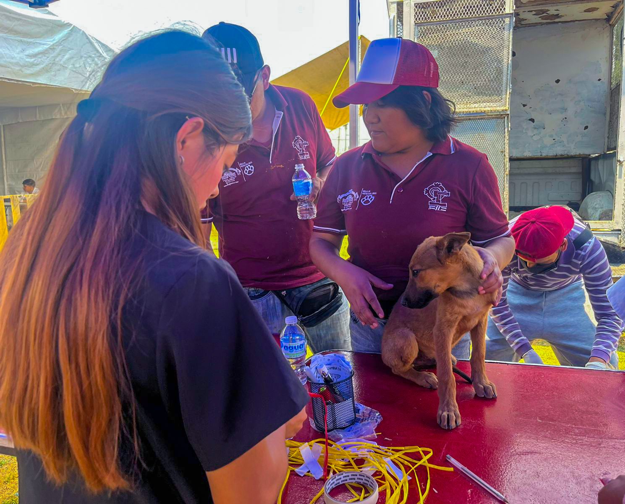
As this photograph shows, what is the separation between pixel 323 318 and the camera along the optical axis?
2816 millimetres

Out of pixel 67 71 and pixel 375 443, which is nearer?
pixel 375 443

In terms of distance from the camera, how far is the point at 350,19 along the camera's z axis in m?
4.02

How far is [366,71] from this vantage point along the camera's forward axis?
2.13 metres

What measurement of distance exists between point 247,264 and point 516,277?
6.74 ft

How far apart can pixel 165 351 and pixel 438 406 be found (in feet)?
4.59

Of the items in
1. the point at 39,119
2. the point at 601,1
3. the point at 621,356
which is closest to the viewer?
the point at 621,356

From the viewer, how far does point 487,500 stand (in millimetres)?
1259

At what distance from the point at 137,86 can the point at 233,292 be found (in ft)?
1.37

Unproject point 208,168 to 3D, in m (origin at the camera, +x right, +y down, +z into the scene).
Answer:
(-0.22, -0.18, 0.94)

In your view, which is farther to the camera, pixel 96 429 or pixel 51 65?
pixel 51 65

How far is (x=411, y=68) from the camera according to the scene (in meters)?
2.06

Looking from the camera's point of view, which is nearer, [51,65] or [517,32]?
[51,65]

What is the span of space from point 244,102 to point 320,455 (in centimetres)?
116

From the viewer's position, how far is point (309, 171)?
9.16 feet

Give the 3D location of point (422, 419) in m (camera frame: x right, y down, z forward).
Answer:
(0.42, 0.65, 1.73)

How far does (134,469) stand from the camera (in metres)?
0.79

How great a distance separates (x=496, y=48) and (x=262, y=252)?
5261 mm

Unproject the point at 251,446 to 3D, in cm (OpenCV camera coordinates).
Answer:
(-10, 32, 73)

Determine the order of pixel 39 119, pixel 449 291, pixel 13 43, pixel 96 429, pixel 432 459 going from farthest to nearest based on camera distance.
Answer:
pixel 39 119, pixel 13 43, pixel 449 291, pixel 432 459, pixel 96 429

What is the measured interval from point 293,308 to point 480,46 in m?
5.29

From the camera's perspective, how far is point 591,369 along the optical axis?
2102 millimetres

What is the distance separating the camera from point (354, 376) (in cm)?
213
